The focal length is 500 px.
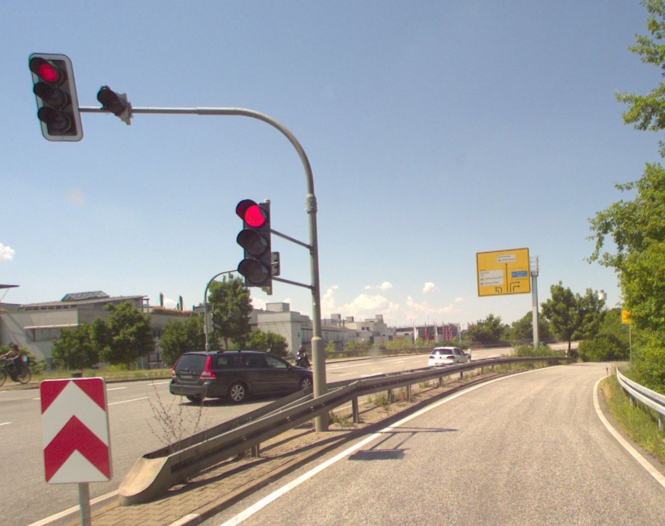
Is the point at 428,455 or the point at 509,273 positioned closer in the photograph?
the point at 428,455

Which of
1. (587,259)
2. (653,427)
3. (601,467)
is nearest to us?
(601,467)

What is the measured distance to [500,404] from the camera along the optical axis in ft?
40.8

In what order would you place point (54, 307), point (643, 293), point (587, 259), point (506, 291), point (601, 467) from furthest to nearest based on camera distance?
1. point (54, 307)
2. point (506, 291)
3. point (587, 259)
4. point (643, 293)
5. point (601, 467)

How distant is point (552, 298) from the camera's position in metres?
45.3

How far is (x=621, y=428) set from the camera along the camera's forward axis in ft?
26.1

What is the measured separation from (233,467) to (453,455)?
2.87 m

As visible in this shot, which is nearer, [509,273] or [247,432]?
[247,432]

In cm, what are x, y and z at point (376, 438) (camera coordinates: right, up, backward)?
(74, -290, -828)

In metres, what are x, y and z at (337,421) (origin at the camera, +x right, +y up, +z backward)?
(0.10, -2.95, -9.51)

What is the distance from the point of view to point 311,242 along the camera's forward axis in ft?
30.3

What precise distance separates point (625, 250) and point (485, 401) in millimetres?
5874

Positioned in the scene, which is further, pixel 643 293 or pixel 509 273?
pixel 509 273

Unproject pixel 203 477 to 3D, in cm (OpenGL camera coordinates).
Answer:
(-142, -239, -590)

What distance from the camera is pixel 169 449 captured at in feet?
19.5

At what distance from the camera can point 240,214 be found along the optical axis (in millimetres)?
7600

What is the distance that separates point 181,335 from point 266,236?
2249 inches

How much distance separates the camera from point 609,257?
1401 cm

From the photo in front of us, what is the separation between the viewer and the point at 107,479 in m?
4.07

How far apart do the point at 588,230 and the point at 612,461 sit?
7473 millimetres

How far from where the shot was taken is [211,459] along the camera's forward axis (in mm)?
5923

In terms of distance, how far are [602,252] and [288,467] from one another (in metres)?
12.0

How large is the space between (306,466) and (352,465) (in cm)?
61
